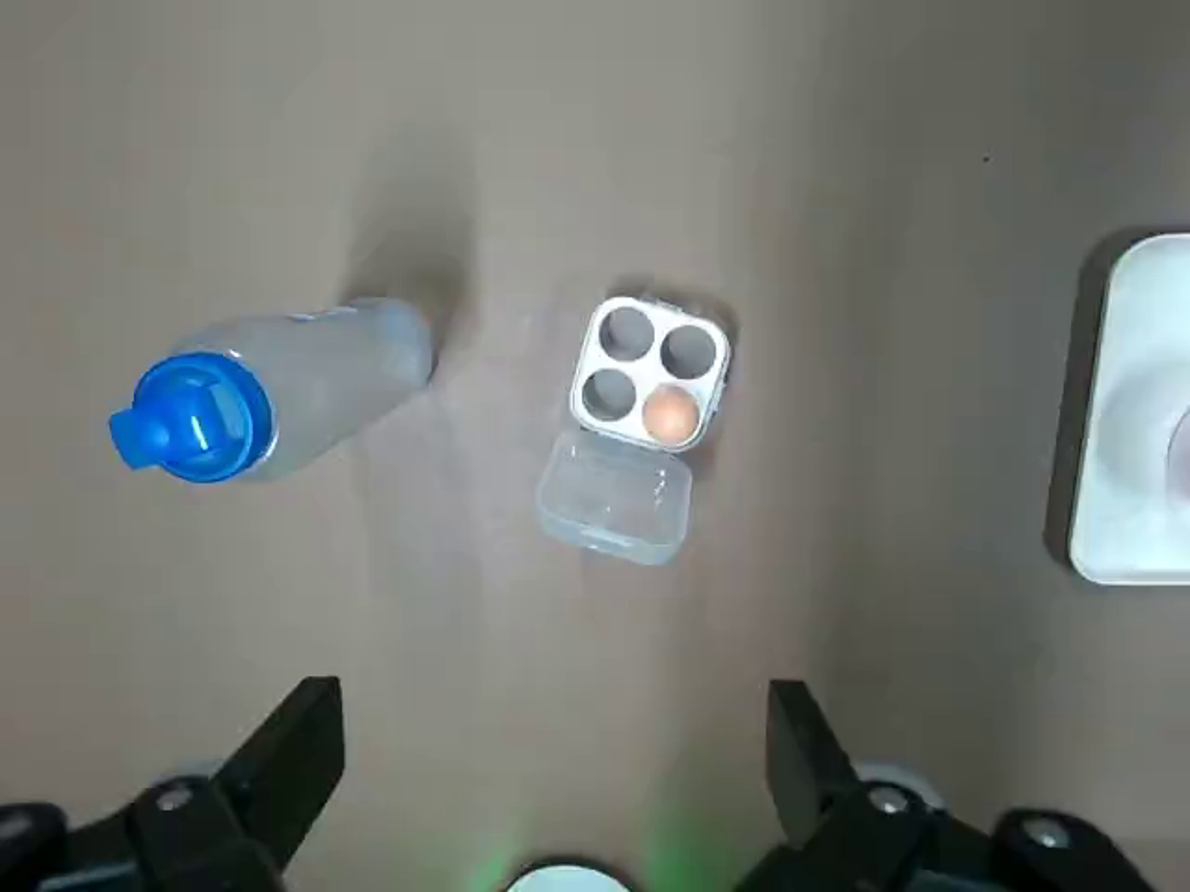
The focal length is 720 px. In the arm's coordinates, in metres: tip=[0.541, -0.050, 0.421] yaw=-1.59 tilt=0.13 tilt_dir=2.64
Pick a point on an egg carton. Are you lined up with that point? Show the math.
Egg carton: at (646, 344)
Going straight down, the gripper lands at: (628, 395)
Error right in the image ~ 0.013 m
Error up in the image ~ 0.038 m
Image right, in the arm's axes = (cos(yaw), sin(yaw)) = (cos(-1.59), sin(-1.59)) = (-0.019, -1.000)
Image up, in the arm's axes = (-sin(yaw), cos(yaw)) = (1.000, -0.019)
Move = error right * image right + error up * image up = 0.013 * (-0.019, -1.000) + 0.038 * (1.000, -0.019) = (0.038, -0.014) m
New position = tip + move = (0.541, -0.050) + (0.038, -0.014) = (0.579, -0.064) m
Distance to move = sqrt(0.038**2 + (-0.014)**2) = 0.040 m
Lined up (within 0.02 m)? 0.040 >= 0.02, so no
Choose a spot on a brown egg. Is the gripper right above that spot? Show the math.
Brown egg: at (672, 409)
Going straight down, the gripper lands at: (628, 395)
Error right in the image ~ 0.032 m
Error up in the image ~ -0.005 m
Image right, in the arm's axes = (cos(yaw), sin(yaw)) = (cos(-1.59), sin(-1.59)) = (-0.019, -1.000)
Image up, in the arm's axes = (-sin(yaw), cos(yaw)) = (1.000, -0.019)
Move = error right * image right + error up * image up = 0.032 * (-0.019, -1.000) + (-0.005) * (1.000, -0.019) = (-0.006, -0.032) m
New position = tip + move = (0.541, -0.050) + (-0.006, -0.032) = (0.535, -0.082) m
Distance to move = sqrt((-0.006)**2 + (-0.032)**2) = 0.033 m
Lined up (within 0.02 m)? 0.033 >= 0.02, so no
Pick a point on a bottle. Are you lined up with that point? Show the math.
Bottle: at (253, 394)
Going straight down, the gripper lands at: (628, 395)
Error right in the image ~ -0.172 m
Error up in the image ~ 0.035 m
Image right, in the arm's axes = (cos(yaw), sin(yaw)) = (cos(-1.59), sin(-1.59)) = (-0.019, -1.000)
Image up, in the arm's axes = (-sin(yaw), cos(yaw)) = (1.000, -0.019)
Move = error right * image right + error up * image up = -0.172 * (-0.019, -1.000) + 0.035 * (1.000, -0.019) = (0.038, 0.171) m
New position = tip + move = (0.541, -0.050) + (0.038, 0.171) = (0.579, 0.121) m
Distance to move = sqrt(0.038**2 + 0.171**2) = 0.175 m
Lined up (within 0.02 m)? 0.175 >= 0.02, so no
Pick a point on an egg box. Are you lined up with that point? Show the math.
Egg box: at (614, 491)
Going straight down, the gripper lands at: (628, 395)
Error right in the image ~ -0.009 m
Error up in the image ~ -0.060 m
Image right, in the arm's axes = (cos(yaw), sin(yaw)) = (cos(-1.59), sin(-1.59)) = (-0.019, -1.000)
Image up, in the arm's axes = (-sin(yaw), cos(yaw)) = (1.000, -0.019)
Move = error right * image right + error up * image up = -0.009 * (-0.019, -1.000) + (-0.060) * (1.000, -0.019) = (-0.060, 0.010) m
New position = tip + move = (0.541, -0.050) + (-0.060, 0.010) = (0.481, -0.040) m
Distance to move = sqrt((-0.060)**2 + 0.010**2) = 0.061 m
Lined up (within 0.02 m)? 0.061 >= 0.02, so no
